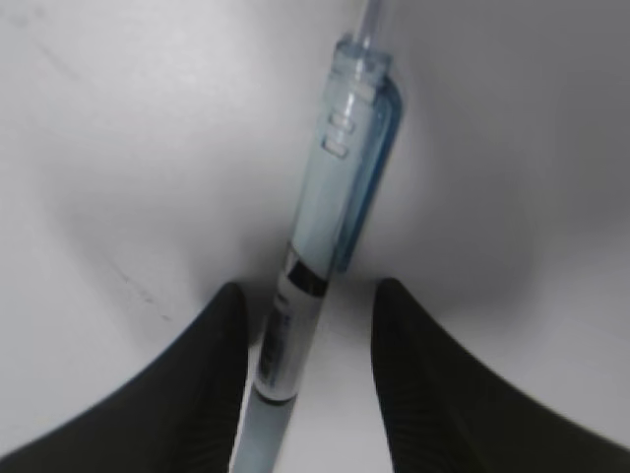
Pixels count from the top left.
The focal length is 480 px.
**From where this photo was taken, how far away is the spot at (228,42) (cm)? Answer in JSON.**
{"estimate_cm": 8.8}

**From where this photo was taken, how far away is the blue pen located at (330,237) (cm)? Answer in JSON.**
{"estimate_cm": 9.5}

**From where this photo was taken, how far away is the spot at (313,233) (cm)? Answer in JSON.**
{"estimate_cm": 9.4}

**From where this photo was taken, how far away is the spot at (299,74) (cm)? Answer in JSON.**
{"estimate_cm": 9.1}

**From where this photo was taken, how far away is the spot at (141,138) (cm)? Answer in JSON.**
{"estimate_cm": 9.5}

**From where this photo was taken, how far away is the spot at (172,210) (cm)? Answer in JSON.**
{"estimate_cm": 10.2}

